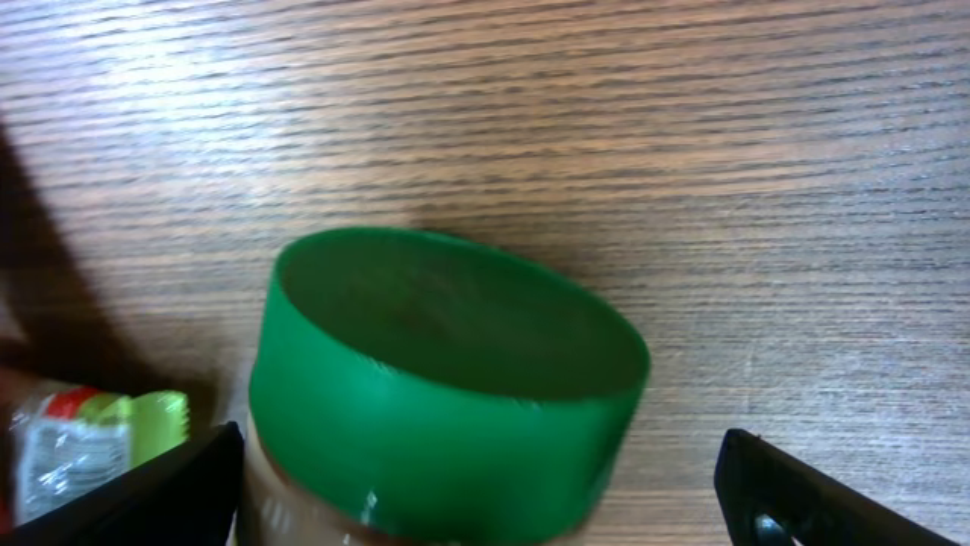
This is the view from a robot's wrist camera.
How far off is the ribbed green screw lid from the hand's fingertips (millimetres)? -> around 31mm
